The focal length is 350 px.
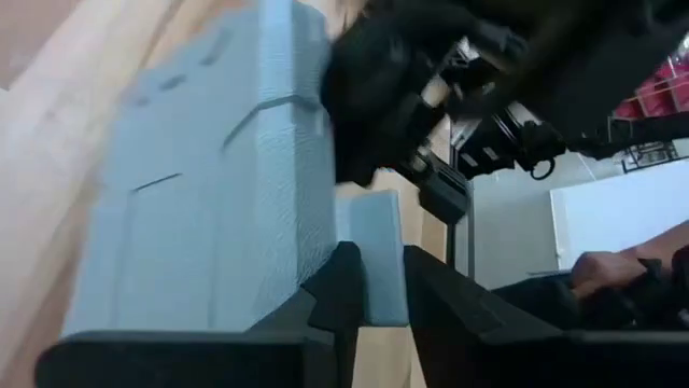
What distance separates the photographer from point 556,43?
117 millimetres

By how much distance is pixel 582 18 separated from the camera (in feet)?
0.374

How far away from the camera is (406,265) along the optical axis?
0.309 feet

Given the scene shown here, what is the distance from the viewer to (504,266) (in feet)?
8.270

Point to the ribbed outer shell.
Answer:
(216, 194)

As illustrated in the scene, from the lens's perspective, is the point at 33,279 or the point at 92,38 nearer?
the point at 33,279

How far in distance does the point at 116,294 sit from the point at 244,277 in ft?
0.254

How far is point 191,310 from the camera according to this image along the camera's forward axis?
114 millimetres

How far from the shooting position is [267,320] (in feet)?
0.200

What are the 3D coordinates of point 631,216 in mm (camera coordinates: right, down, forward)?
(2082, 140, 2527)

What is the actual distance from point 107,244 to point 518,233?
113.98 inches

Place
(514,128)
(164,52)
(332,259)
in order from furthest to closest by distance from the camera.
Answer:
(514,128), (164,52), (332,259)

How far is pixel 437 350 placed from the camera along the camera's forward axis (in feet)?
0.243

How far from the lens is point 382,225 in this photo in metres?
0.106

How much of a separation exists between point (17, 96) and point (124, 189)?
85 millimetres

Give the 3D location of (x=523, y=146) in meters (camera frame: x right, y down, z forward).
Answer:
(0.328, -0.095, 0.644)

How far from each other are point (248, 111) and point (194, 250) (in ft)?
0.169

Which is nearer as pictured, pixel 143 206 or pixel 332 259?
pixel 332 259
